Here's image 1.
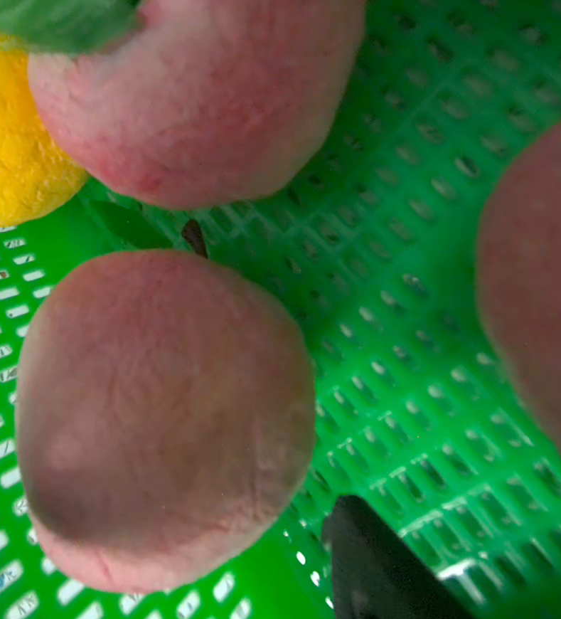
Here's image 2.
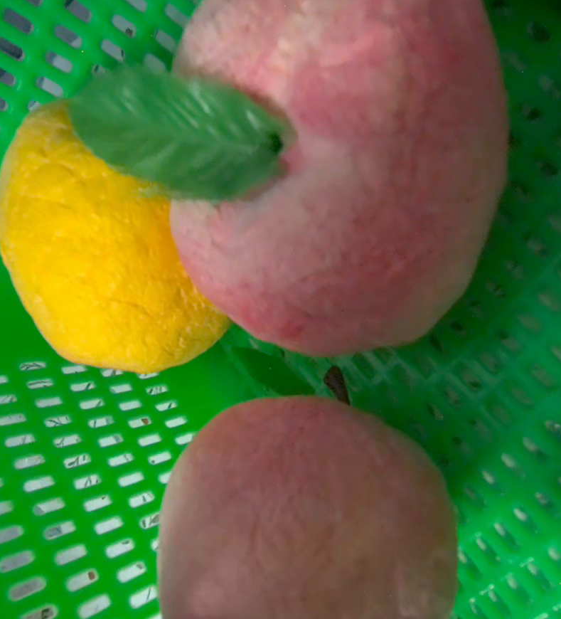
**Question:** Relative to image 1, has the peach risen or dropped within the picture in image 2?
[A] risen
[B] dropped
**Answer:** B

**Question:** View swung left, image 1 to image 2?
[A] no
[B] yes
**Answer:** B

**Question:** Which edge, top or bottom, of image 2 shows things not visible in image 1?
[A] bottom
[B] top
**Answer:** B

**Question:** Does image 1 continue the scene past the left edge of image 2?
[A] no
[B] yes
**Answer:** A

